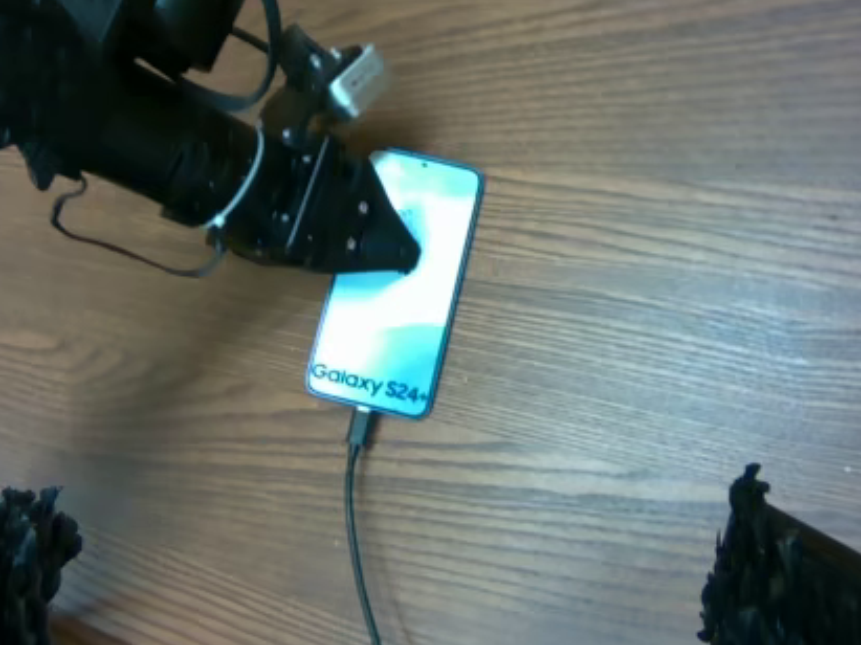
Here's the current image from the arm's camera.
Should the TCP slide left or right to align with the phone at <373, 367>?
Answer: Left for the phone at <373, 367>.
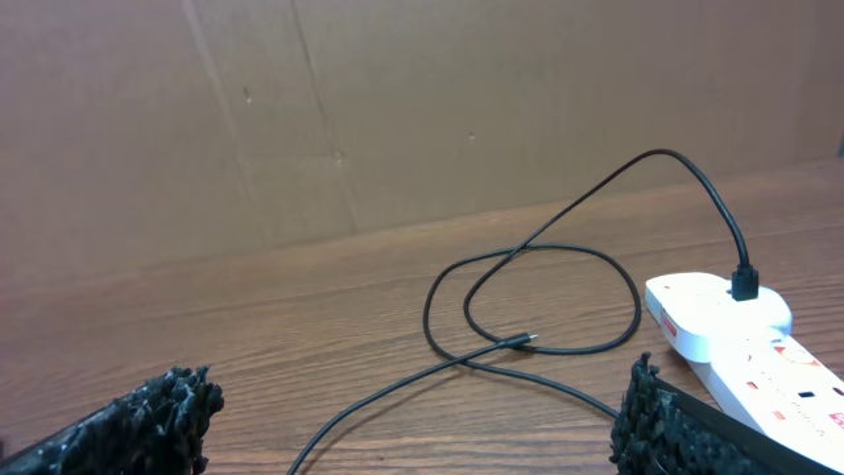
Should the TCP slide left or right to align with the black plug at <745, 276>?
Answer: Right for the black plug at <745, 276>.
